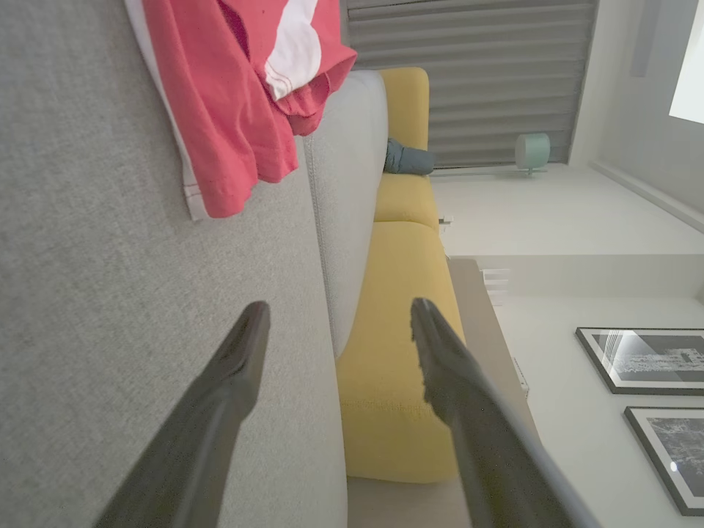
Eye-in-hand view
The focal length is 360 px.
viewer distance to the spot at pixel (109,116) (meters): 0.13
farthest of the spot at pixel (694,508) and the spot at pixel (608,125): spot at pixel (608,125)
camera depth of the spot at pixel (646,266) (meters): 2.02
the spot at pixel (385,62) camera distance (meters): 3.43
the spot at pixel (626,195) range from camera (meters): 2.81
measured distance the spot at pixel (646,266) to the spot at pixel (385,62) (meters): 2.72
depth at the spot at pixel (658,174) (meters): 2.81
